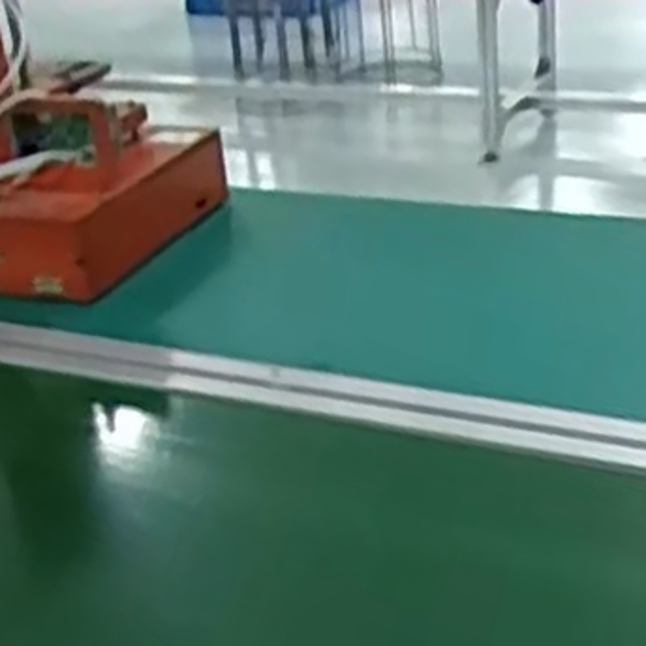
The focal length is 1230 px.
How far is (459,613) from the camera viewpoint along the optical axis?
44.28 inches

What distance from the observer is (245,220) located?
3.433ft

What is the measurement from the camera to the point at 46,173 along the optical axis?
900mm

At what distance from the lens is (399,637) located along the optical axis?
1.090m

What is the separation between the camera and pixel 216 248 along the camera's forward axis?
102.5 centimetres

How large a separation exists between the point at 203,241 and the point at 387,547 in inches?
12.72

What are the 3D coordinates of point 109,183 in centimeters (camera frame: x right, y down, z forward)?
(-16.6, -10.9, 96.9)

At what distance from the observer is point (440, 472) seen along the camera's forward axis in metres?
1.119

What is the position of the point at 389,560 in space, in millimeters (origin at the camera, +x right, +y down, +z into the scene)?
(60, 214, 1100)

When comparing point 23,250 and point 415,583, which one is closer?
point 23,250

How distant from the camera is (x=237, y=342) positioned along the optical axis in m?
1.048

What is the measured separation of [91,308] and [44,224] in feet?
0.244

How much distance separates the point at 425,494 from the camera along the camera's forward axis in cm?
111.1

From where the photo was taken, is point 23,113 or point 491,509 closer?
point 23,113

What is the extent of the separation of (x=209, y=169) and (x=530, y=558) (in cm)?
49.8

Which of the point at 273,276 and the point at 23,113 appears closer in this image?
the point at 23,113

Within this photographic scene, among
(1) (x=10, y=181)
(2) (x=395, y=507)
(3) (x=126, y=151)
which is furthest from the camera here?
(2) (x=395, y=507)

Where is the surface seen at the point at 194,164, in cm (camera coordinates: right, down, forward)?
(-10.0, -12.4, 96.8)

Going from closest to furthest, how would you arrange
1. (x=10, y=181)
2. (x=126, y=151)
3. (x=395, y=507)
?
1. (x=10, y=181)
2. (x=126, y=151)
3. (x=395, y=507)

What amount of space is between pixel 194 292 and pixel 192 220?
0.060 meters

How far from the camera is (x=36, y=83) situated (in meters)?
0.996

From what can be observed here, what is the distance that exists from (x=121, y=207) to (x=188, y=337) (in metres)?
0.148

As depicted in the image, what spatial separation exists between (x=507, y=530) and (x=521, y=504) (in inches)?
1.16
